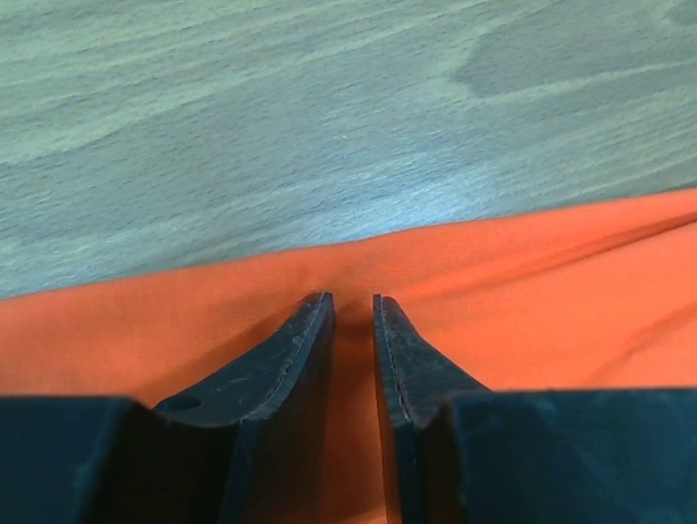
In this image, the depth of the point at <285, 224> is roughly fifteen centimetres.
The point at <95, 338> sits fourteen centimetres from the camera.
In this image, the depth of the point at <422, 408> is roughly seven centimetres.
From where the picture was taken, the point at <253, 122> is about sixteen centimetres away.
The camera sees the point at <83, 290> at a depth of fourteen centimetres.
In this image, the depth of the point at <331, 44> is roughly sixteen centimetres.
The point at <221, 230> appears at a camera distance of fifteen centimetres.
